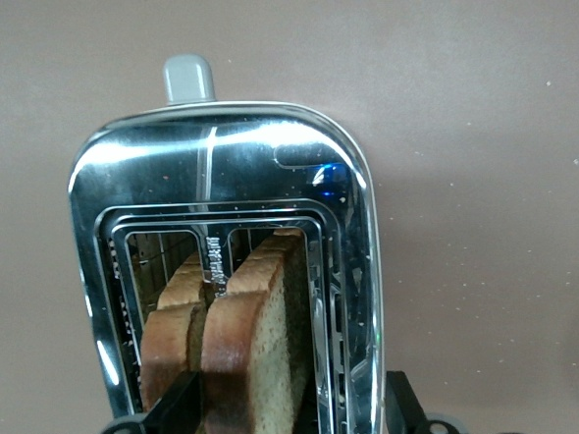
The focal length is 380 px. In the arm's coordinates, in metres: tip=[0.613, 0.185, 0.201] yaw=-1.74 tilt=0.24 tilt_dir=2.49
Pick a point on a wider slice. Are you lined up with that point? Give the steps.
Wider slice: at (265, 334)
Spot straight below the gripper: (308, 327)
Offset right in the picture ≈ -0.013 m
Offset up in the picture ≈ 0.020 m
Picture right, in the arm's axes = (cos(yaw), sin(yaw)) = (cos(-1.74), sin(-1.74)) = (-0.168, -0.986)
Picture up, in the arm's axes = (-sin(yaw), cos(yaw)) = (0.986, -0.168)
Move = offset right · picture right + offset up · picture up = -0.013 · (-0.168, -0.986) + 0.020 · (0.986, -0.168) = (0.022, 0.009) m
New position = tip + move = (0.613, 0.185) + (0.022, 0.009) = (0.635, 0.194) m
Distance to move = √(0.022² + 0.009²) = 0.024 m
Lined up (within 0.02 m)? 0.024 ≥ 0.02, so no
